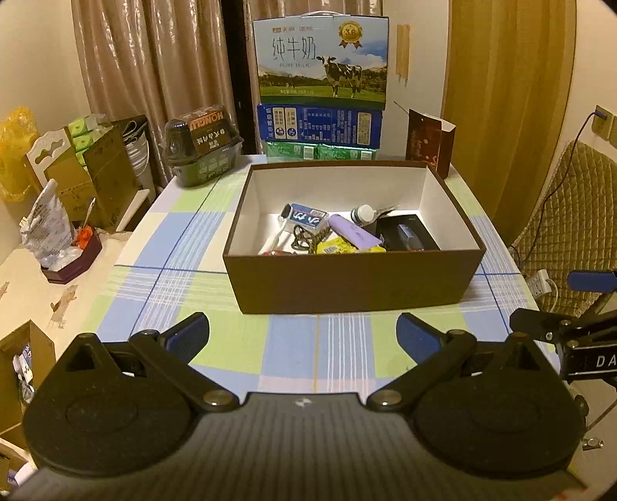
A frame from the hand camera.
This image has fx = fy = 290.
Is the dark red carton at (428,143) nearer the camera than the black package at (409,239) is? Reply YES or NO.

NO.

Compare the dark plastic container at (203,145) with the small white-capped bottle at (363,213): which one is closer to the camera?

The small white-capped bottle.

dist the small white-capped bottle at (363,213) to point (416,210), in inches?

5.3 in.

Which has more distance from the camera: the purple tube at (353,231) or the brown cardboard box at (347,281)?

The purple tube.

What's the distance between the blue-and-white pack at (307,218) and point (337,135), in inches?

7.7 in.

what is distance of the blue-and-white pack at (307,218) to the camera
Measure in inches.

19.0 in.

